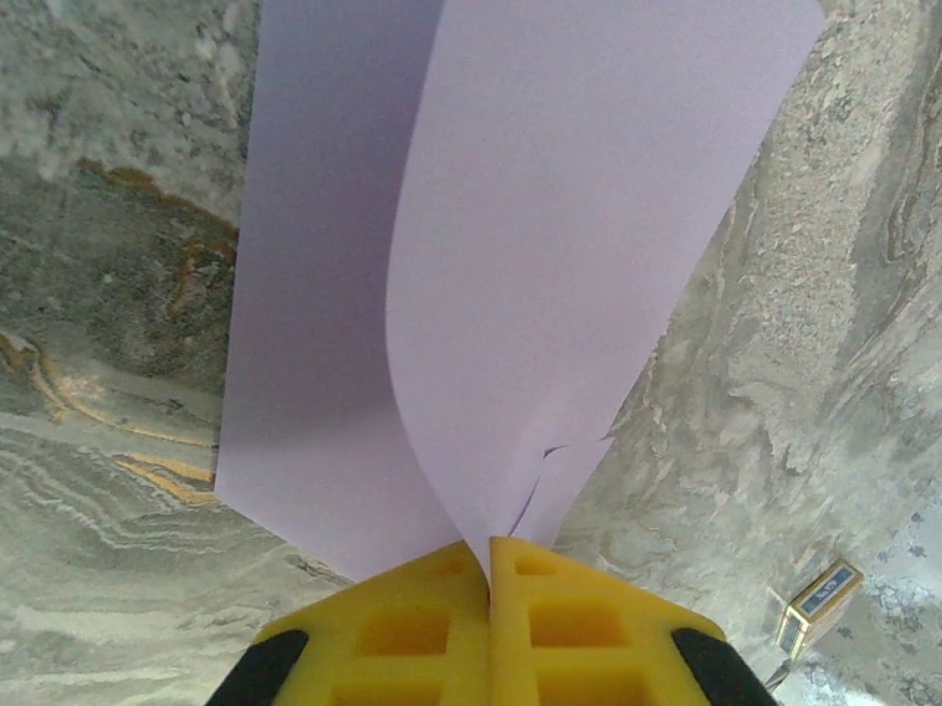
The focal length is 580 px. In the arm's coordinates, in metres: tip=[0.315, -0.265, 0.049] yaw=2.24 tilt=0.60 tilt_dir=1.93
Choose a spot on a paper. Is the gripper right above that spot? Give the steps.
Paper: at (492, 184)
Spot straight below the gripper: (401, 456)
Gap right in the image ≈ 0.021 m
Gap up in the image ≈ 0.051 m
Image right, in the arm's axes = (cos(yaw), sin(yaw)) = (cos(2.24), sin(2.24)) = (-0.620, 0.784)
Image up, in the arm's axes = (-sin(yaw), cos(yaw)) = (-0.784, -0.620)
Move = gap right · image right + gap up · image up = 0.021 · (-0.620, 0.784) + 0.051 · (-0.784, -0.620) = (-0.053, -0.015) m
New position = tip + move = (0.315, -0.265) + (-0.053, -0.015) = (0.262, -0.280) m
Length of the move = √((-0.053)² + (-0.015)²) = 0.055 m
Lined up (within 0.02 m)? 0.055 ≥ 0.02, so no
